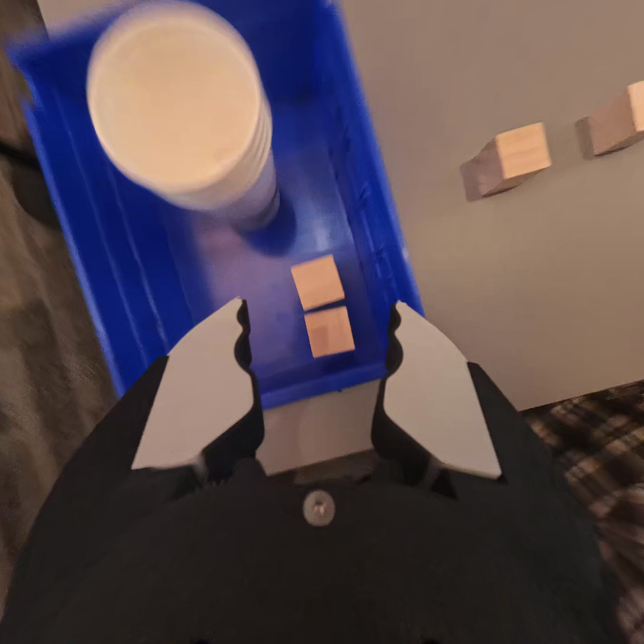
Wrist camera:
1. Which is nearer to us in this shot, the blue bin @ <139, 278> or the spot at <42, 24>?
It looks like the blue bin @ <139, 278> is nearer.
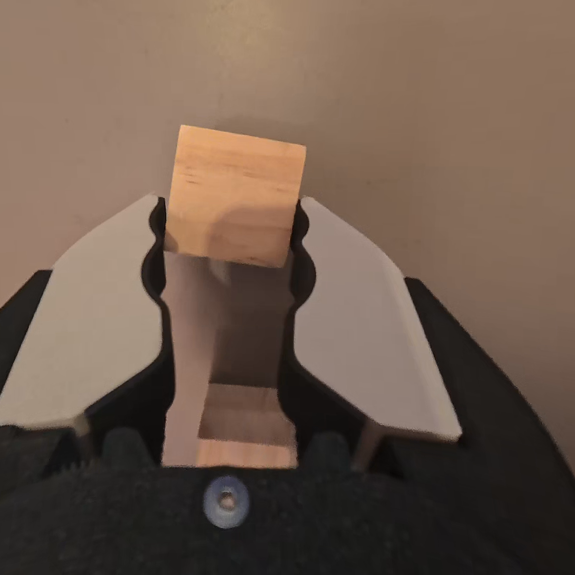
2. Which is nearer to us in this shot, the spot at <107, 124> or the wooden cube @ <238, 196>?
It looks like the wooden cube @ <238, 196> is nearer.
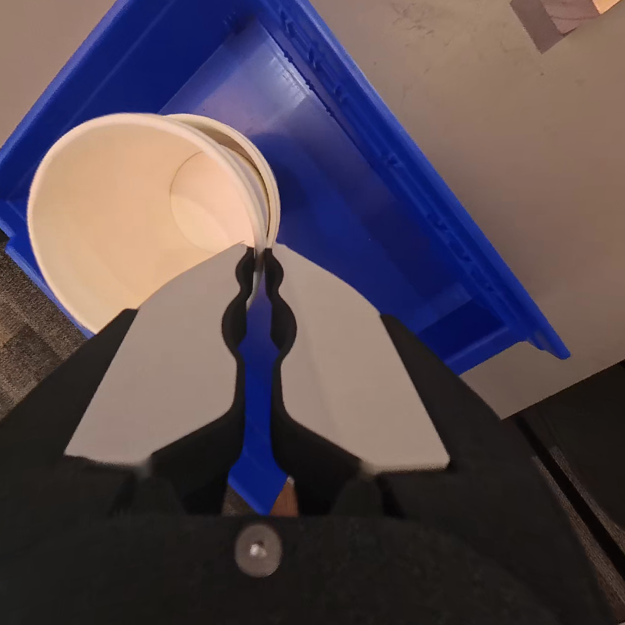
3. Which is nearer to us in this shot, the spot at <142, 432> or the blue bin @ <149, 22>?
It looks like the spot at <142, 432> is nearer.
